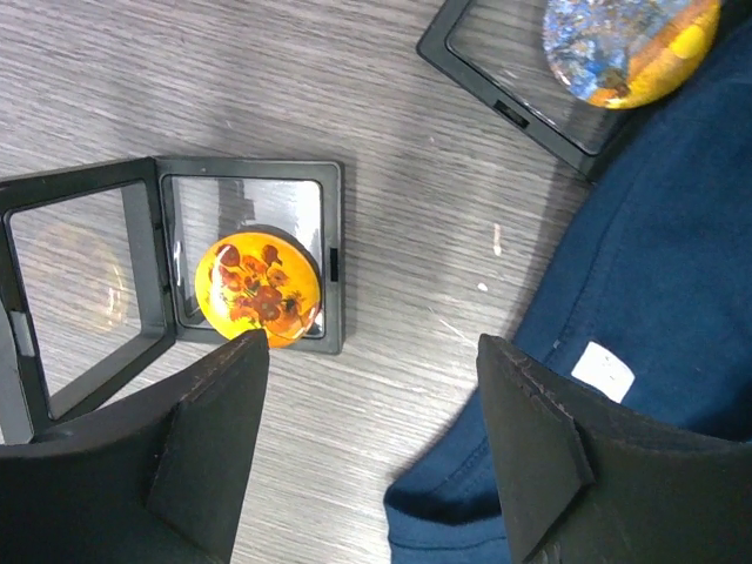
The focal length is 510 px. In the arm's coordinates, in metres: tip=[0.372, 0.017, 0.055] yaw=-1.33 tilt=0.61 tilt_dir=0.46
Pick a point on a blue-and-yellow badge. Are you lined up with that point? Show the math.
Blue-and-yellow badge: pixel (633, 47)
Where the gripper would land if it went straight down: (385, 304)
Gap right in the image ≈ 0.069 m
Gap up in the image ≈ 0.082 m
Image right, in the arm's axes = (cos(yaw), sin(yaw)) = (cos(-1.33), sin(-1.33)) = (0.238, -0.971)
Image up, in the arm's axes = (-sin(yaw), cos(yaw)) = (0.971, 0.238)
Move = gap right × image right + gap up × image up = 0.069 × (0.238, -0.971) + 0.082 × (0.971, 0.238) = (0.096, -0.047) m
New position = tip + move = (0.372, 0.017) + (0.096, -0.047) = (0.468, -0.030) m
Length of the move = √(0.096² + (-0.047)²) = 0.107 m
Lined up (within 0.02 m)? 0.107 ≥ 0.02, so no
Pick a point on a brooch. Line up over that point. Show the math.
Brooch: pixel (257, 288)
Where the gripper would land if it went straight down: (385, 304)
Gap right in the image ≈ -0.042 m
Gap up in the image ≈ 0.008 m
Image right, in the arm's axes = (cos(yaw), sin(yaw)) = (cos(-1.33), sin(-1.33)) = (0.238, -0.971)
Image up, in the arm's axes = (-sin(yaw), cos(yaw)) = (0.971, 0.238)
Move = gap right × image right + gap up × image up = -0.042 × (0.238, -0.971) + 0.008 × (0.971, 0.238) = (-0.002, 0.043) m
New position = tip + move = (0.372, 0.017) + (-0.002, 0.043) = (0.370, 0.060) m
Length of the move = √((-0.002)² + 0.043²) = 0.043 m
Lined up to begin with (within 0.02 m)? 0.043 ≥ 0.02, so no
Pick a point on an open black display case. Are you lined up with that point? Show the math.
Open black display case: pixel (334, 264)
Where the gripper would land if it went straight down: (385, 304)
Gap right in the image ≈ -0.018 m
Gap up in the image ≈ 0.016 m
Image right, in the arm's axes = (cos(yaw), sin(yaw)) = (cos(-1.33), sin(-1.33)) = (0.238, -0.971)
Image up, in the arm's axes = (-sin(yaw), cos(yaw)) = (0.971, 0.238)
Move = gap right × image right + gap up × image up = -0.018 × (0.238, -0.971) + 0.016 × (0.971, 0.238) = (0.011, 0.021) m
New position = tip + move = (0.372, 0.017) + (0.011, 0.021) = (0.383, 0.038) m
Length of the move = √(0.011² + 0.021²) = 0.024 m
Lined up (within 0.02 m)? 0.024 ≥ 0.02, so no
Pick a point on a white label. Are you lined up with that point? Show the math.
White label: pixel (602, 370)
Where the gripper would land if it went straight down: (385, 304)
Gap right in the image ≈ 0.076 m
Gap up in the image ≈ -0.018 m
Image right, in the arm's axes = (cos(yaw), sin(yaw)) = (cos(-1.33), sin(-1.33)) = (0.238, -0.971)
Image up, in the arm's axes = (-sin(yaw), cos(yaw)) = (0.971, 0.238)
Move = gap right × image right + gap up × image up = 0.076 × (0.238, -0.971) + (-0.018) × (0.971, 0.238) = (0.001, -0.078) m
New position = tip + move = (0.372, 0.017) + (0.001, -0.078) = (0.373, -0.061) m
Length of the move = √(0.001² + (-0.078)²) = 0.078 m
Lined up (within 0.02 m)? 0.078 ≥ 0.02, so no
